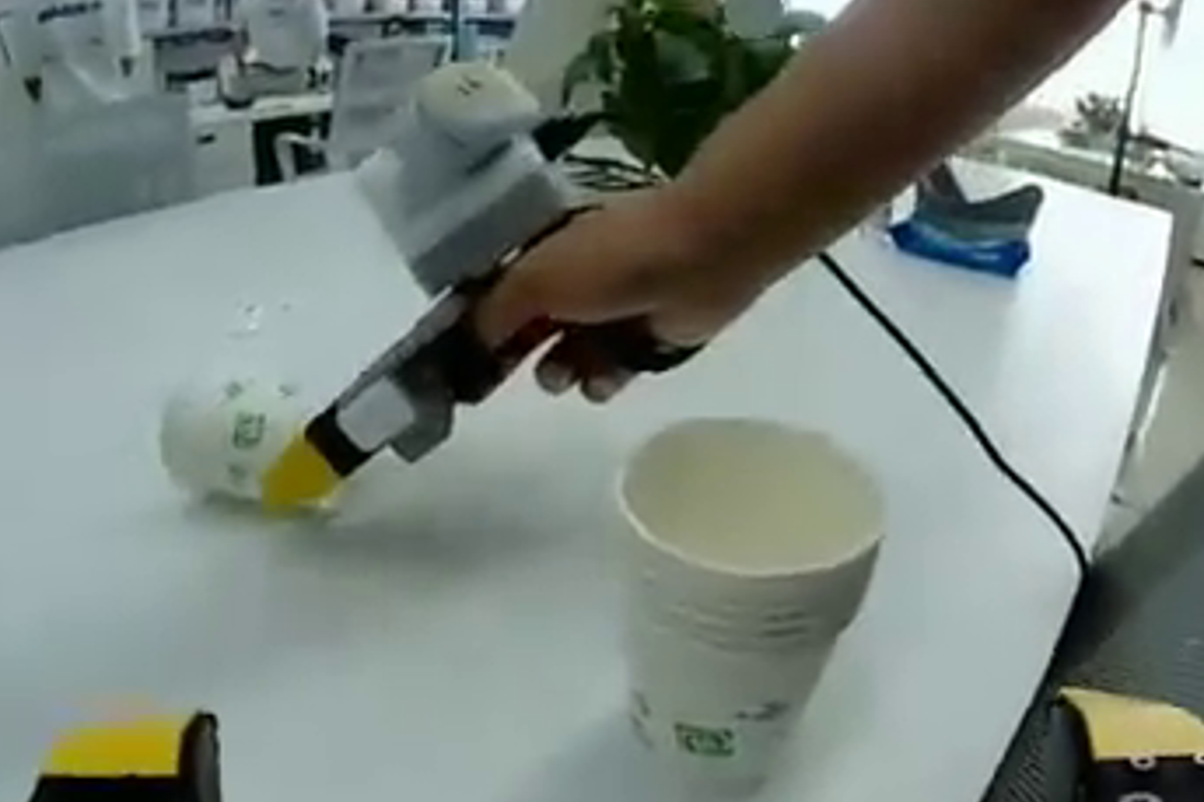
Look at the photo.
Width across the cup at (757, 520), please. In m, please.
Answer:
That'd be about 0.06 m.
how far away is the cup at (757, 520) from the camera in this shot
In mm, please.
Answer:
Roughly 215 mm.
